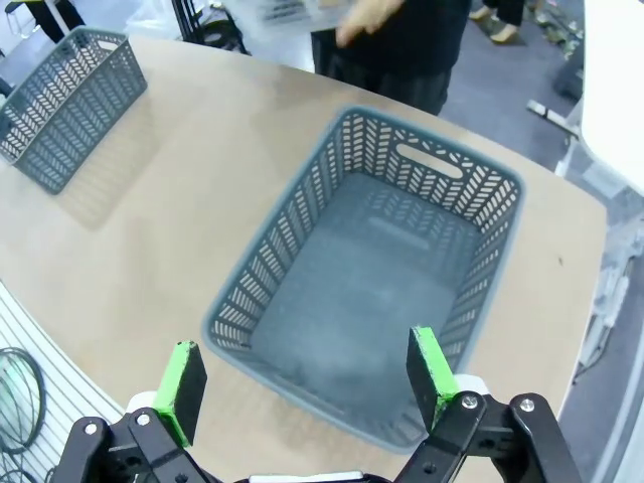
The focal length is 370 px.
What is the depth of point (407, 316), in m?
0.427
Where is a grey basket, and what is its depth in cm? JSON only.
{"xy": [378, 246], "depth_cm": 46.0}
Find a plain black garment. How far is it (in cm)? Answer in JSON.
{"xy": [417, 42], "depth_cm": 56.3}
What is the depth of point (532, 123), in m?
1.606
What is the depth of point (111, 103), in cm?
54.4
